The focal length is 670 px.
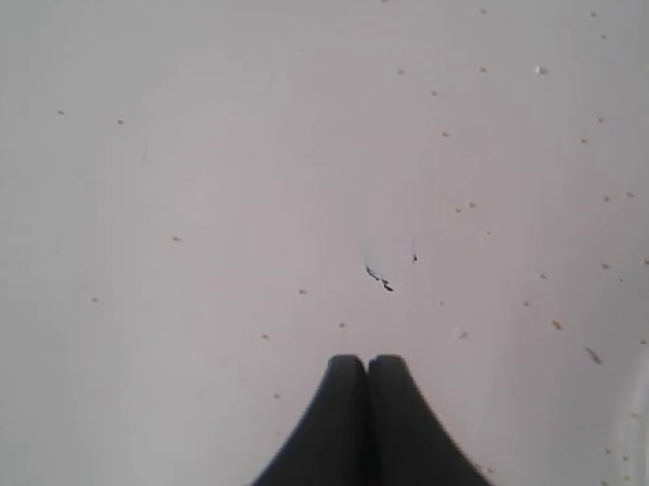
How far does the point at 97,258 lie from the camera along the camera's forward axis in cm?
28.4

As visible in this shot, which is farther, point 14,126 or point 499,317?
point 14,126

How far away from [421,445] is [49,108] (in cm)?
25.1

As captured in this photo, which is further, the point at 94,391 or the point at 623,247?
the point at 94,391

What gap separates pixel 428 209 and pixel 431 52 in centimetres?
6.4

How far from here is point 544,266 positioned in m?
0.264

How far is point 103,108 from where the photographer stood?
0.931 ft

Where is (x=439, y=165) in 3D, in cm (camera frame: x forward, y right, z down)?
(26.8, 4.6, -3.1)

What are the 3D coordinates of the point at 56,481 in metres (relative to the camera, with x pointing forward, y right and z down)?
(0.287, -0.110, 0.098)

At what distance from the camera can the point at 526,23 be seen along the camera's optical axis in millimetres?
264

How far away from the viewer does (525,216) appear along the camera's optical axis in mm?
265

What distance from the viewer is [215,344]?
27.9 centimetres

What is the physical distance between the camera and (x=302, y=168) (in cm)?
27.5

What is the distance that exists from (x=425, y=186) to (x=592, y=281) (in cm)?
7.5

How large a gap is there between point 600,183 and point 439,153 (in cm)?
6.4

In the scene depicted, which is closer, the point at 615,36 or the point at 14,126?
the point at 615,36

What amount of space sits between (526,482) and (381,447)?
0.204m

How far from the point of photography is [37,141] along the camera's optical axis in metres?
0.287

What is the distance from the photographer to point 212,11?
10.97 inches

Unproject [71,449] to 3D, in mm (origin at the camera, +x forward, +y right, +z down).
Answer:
(286, -103, 85)

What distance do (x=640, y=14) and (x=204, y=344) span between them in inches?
8.60
